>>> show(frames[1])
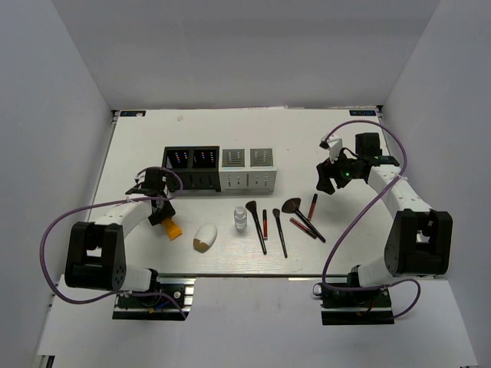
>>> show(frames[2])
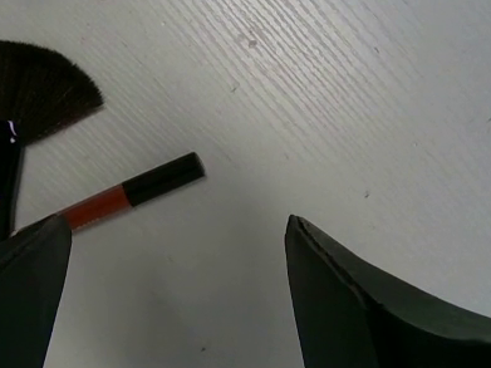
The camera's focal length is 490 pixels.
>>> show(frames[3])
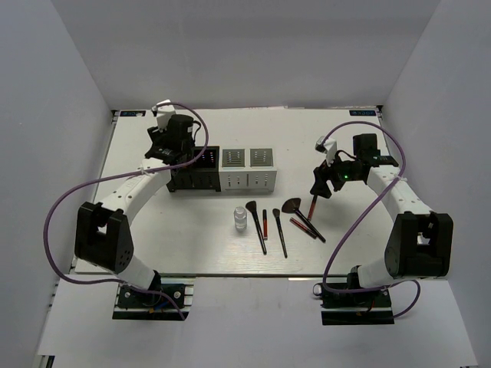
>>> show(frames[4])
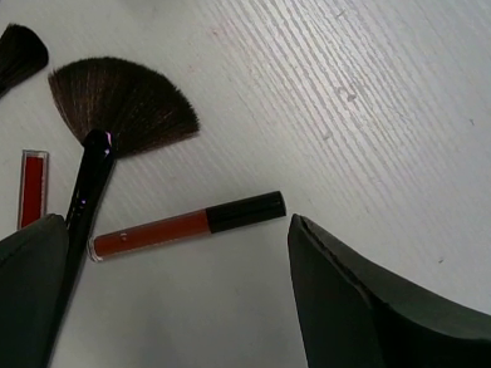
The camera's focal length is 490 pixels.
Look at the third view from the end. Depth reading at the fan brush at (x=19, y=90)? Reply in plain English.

9.3 in, roughly.

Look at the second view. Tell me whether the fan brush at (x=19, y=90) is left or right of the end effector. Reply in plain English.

That's left.

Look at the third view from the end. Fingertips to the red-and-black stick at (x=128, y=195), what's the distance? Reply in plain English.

3.6 in, roughly.

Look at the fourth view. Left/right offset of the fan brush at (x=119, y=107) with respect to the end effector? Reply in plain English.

It comes to 1.3 in left.

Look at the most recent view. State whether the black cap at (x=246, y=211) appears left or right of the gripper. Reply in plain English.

Right, as far as I can tell.

